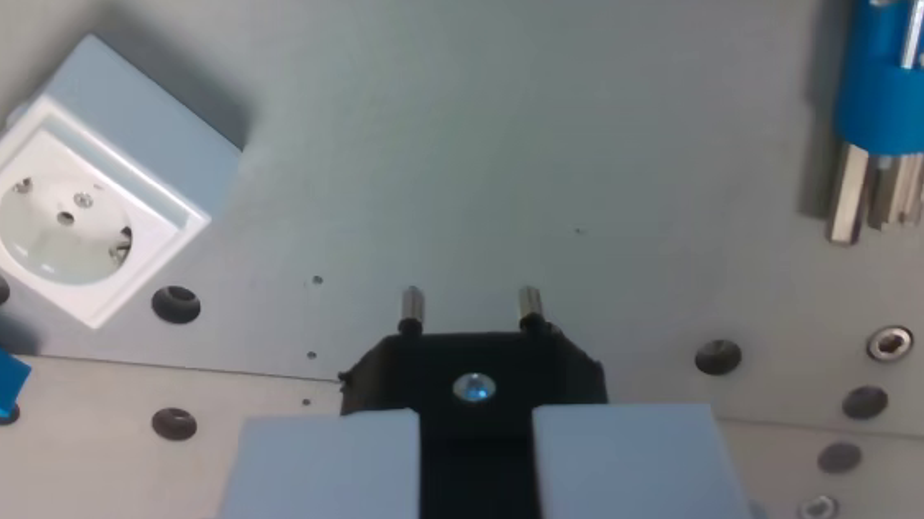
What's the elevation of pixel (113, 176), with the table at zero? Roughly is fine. It's 0.05 m up.
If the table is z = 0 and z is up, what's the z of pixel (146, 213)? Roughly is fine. It's 0.05 m up.
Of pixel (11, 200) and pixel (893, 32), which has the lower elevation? Pixel (893, 32) is lower.
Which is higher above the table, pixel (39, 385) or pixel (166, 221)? Pixel (166, 221) is higher.
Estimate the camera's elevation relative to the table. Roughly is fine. It's 0.31 m up.
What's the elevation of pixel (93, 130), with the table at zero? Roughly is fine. It's 0.05 m up.
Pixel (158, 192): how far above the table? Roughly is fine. It's 0.05 m up.
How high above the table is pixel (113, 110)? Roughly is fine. Its height is 0.03 m.
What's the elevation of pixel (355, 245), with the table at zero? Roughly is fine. Its height is 0.00 m.
